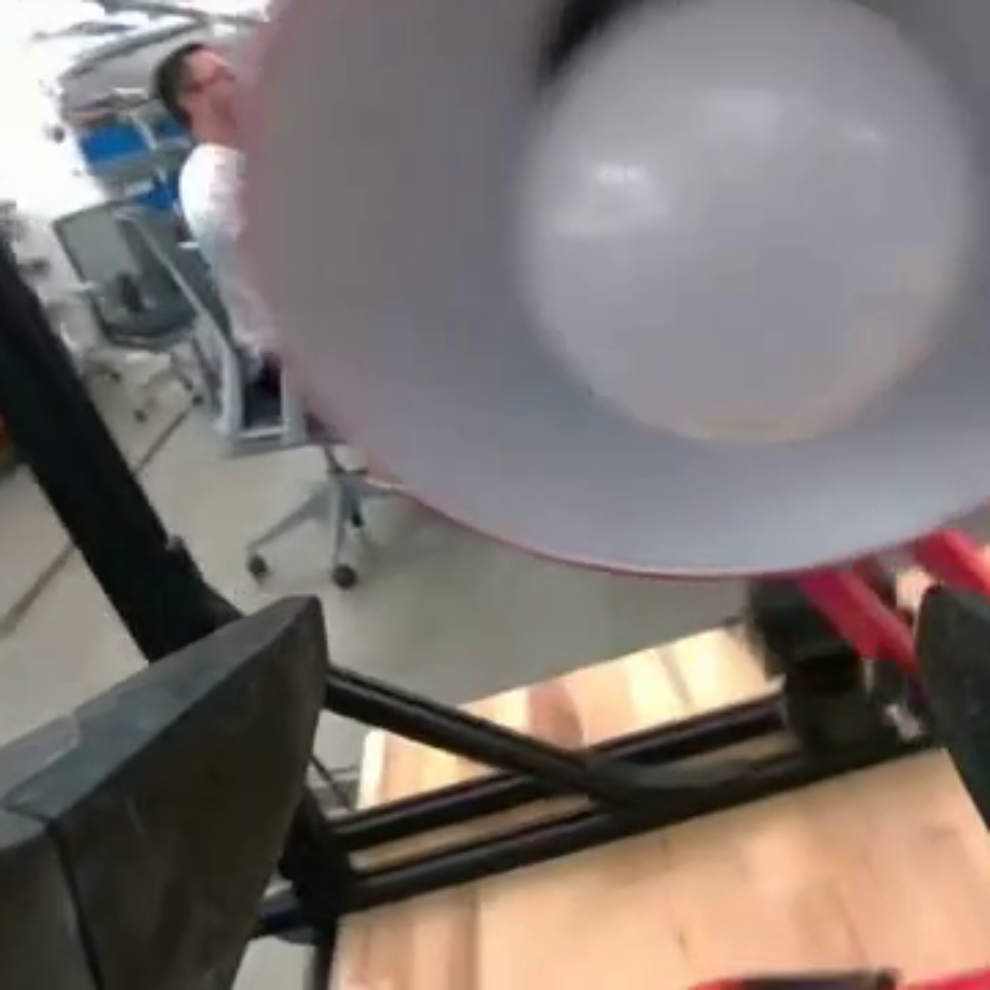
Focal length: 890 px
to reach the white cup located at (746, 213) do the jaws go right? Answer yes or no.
Yes
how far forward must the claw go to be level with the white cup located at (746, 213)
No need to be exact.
0.05m more.
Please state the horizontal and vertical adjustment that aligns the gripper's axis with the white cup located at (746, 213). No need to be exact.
Shift 0.02m right and 0.05m up.
